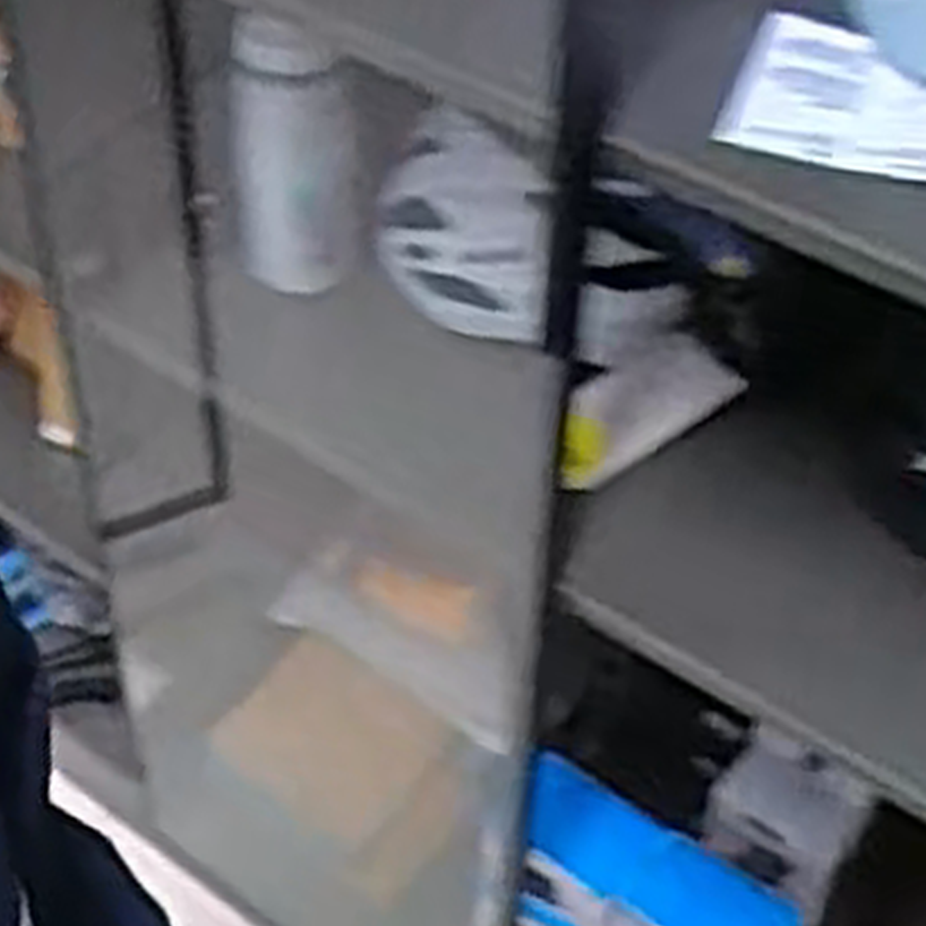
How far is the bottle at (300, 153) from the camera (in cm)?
116.9
